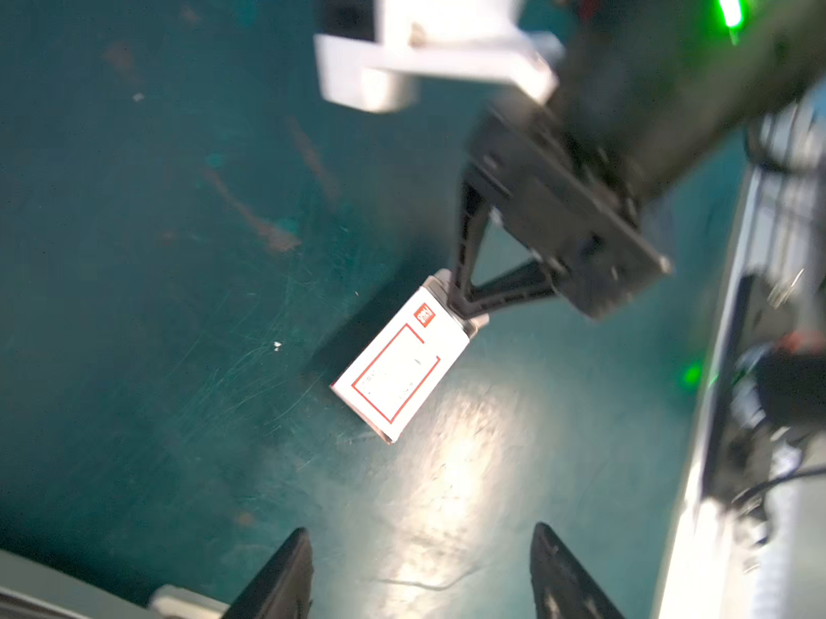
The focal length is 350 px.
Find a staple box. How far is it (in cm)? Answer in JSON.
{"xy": [398, 364], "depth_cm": 17.3}
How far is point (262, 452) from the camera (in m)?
0.174
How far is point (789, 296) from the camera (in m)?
0.313
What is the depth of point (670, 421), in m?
0.262
